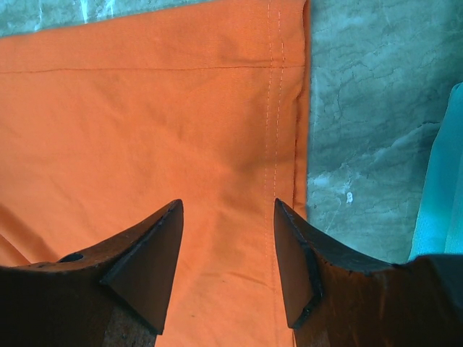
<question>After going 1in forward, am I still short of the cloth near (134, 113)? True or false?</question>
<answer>true</answer>
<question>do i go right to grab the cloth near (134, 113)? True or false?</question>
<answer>false</answer>
